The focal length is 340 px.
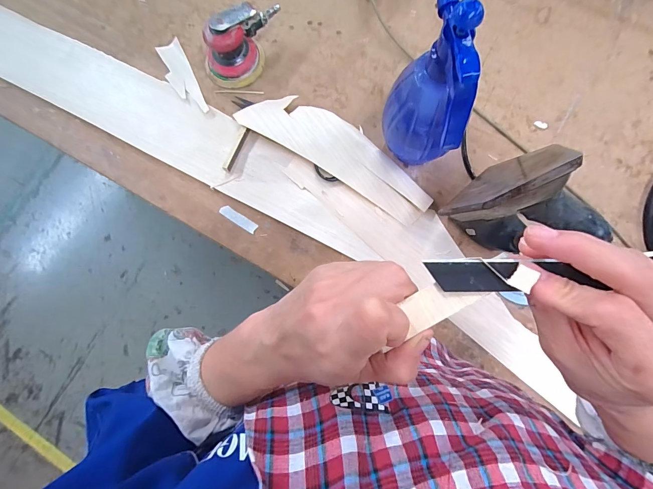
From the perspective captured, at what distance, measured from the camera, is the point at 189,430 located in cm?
23.0

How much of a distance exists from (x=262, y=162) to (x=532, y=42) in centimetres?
56.2

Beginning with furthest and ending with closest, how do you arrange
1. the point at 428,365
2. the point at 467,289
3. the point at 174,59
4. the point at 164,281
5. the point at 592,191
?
1. the point at 164,281
2. the point at 174,59
3. the point at 592,191
4. the point at 428,365
5. the point at 467,289

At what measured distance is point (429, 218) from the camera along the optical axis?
59.0 cm

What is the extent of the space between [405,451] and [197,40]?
0.779 meters

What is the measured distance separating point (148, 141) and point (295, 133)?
0.284m

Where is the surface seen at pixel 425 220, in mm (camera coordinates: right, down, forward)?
(173, -42, 588)

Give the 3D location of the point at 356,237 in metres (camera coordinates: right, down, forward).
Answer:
(0.053, -0.012, 0.591)

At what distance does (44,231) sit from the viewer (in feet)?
4.625

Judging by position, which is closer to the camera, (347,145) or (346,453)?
(346,453)

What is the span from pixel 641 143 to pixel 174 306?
4.784 feet

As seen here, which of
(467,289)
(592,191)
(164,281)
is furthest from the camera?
(164,281)

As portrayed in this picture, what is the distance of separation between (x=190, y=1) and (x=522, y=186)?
73.3cm

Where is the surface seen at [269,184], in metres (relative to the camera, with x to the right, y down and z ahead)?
(-0.106, -0.111, 0.620)

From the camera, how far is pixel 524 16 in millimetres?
650

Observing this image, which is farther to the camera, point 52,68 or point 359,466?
point 52,68

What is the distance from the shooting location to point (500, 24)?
641mm

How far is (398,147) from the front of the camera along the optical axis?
0.537 meters

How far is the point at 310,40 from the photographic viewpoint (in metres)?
0.671

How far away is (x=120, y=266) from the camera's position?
1.406 metres

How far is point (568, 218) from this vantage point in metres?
0.386

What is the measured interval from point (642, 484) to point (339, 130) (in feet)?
1.842

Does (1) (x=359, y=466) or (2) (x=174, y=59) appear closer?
(1) (x=359, y=466)
